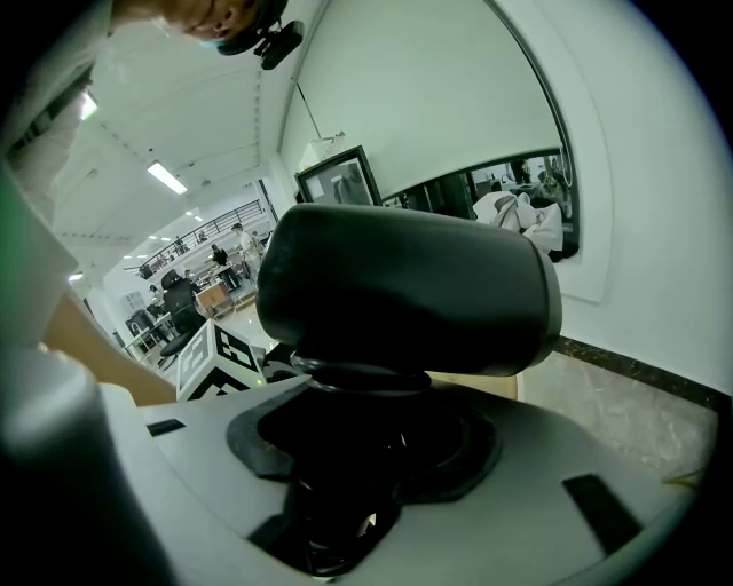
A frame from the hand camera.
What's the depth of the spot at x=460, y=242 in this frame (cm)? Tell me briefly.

Approximately 6.6 cm.

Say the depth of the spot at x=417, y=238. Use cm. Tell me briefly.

Close to 6.8 cm.

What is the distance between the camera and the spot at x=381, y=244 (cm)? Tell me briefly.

About 6.9 cm.

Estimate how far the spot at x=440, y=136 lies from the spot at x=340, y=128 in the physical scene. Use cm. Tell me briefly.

About 96.9 cm apart.

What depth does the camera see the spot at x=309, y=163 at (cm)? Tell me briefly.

Looks like 95.8 cm.

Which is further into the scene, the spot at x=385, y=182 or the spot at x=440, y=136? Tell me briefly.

The more distant is the spot at x=385, y=182.

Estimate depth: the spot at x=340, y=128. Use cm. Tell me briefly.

It's roughly 115.7 cm from the lens.

